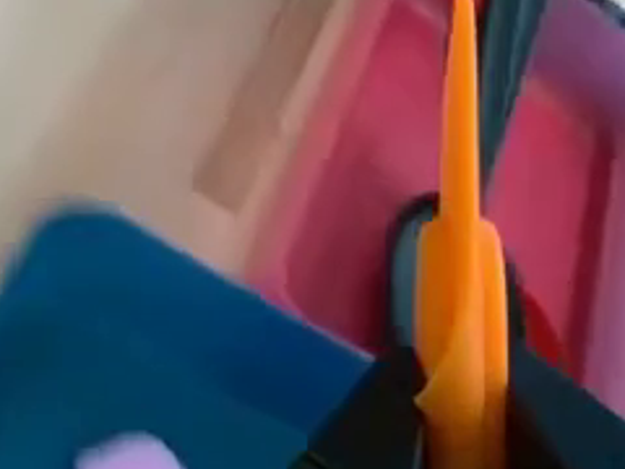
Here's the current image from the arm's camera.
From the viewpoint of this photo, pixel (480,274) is 96 millimetres away.
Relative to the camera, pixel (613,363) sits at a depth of 404 millimetres.
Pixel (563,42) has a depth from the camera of 458 millimetres.
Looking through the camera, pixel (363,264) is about 387 millimetres away.
